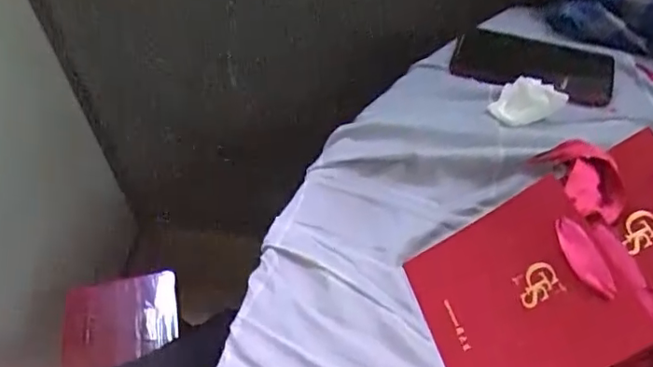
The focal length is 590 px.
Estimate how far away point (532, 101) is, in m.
0.57
